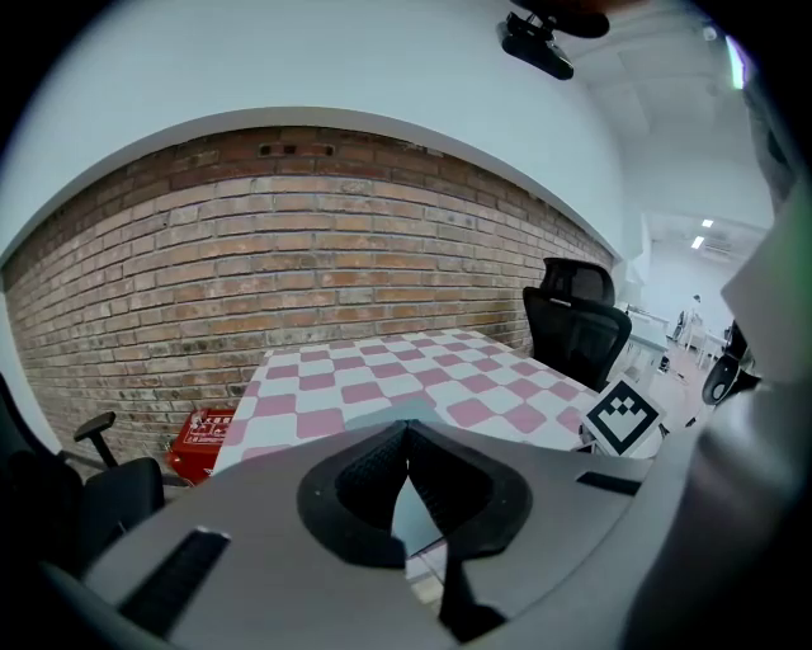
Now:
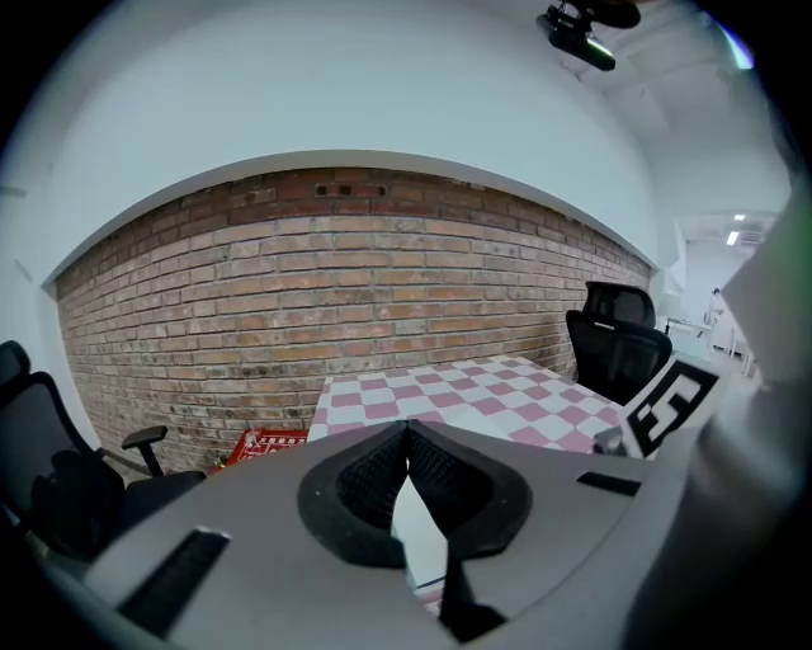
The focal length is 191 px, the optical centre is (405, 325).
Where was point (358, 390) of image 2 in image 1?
[297, 362]
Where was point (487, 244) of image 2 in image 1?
[442, 212]
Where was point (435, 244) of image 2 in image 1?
[384, 208]
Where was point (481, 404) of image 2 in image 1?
[425, 375]
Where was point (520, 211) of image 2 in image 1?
[480, 182]
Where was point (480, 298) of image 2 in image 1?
[432, 269]
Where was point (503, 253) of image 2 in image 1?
[458, 223]
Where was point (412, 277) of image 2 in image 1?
[358, 242]
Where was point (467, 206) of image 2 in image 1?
[422, 171]
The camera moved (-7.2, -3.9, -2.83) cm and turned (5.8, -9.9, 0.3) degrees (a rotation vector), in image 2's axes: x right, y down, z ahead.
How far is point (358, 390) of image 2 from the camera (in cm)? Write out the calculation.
In image 1: (297, 362)
Lens distortion: too large to triangulate
Depth by eye ≈ 54.7 cm
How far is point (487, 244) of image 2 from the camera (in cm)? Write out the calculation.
In image 1: (442, 212)
Lens distortion: too large to triangulate
Depth by eye ≈ 67.7 cm
